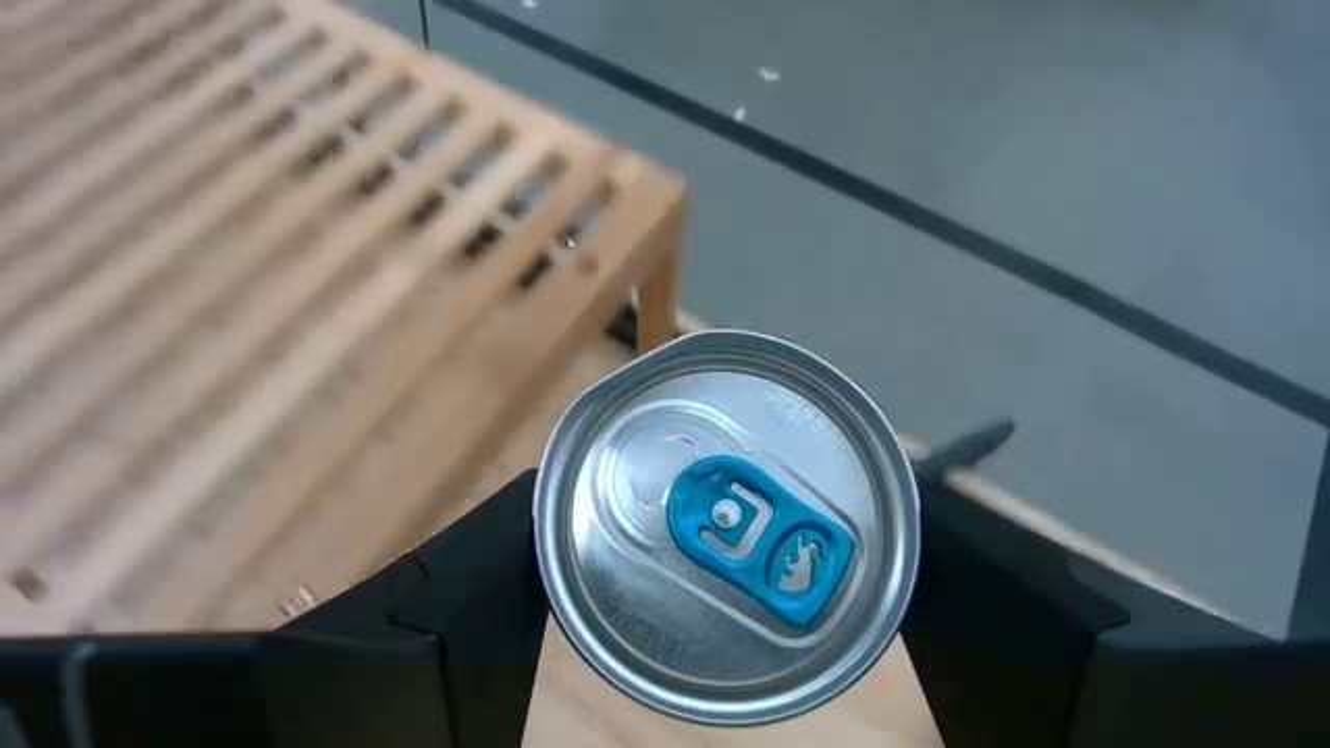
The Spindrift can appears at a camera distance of 8.6 centimetres.
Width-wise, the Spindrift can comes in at 4.9 centimetres.
